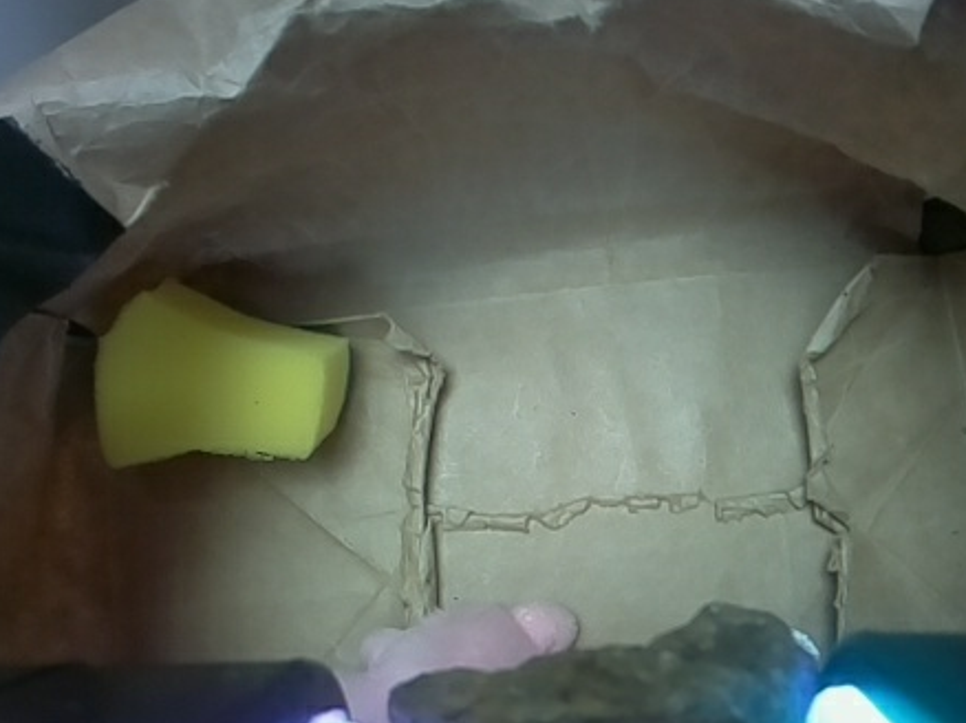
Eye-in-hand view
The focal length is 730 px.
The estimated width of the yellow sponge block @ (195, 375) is 34 millimetres.
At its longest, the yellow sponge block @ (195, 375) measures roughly 57 millimetres.
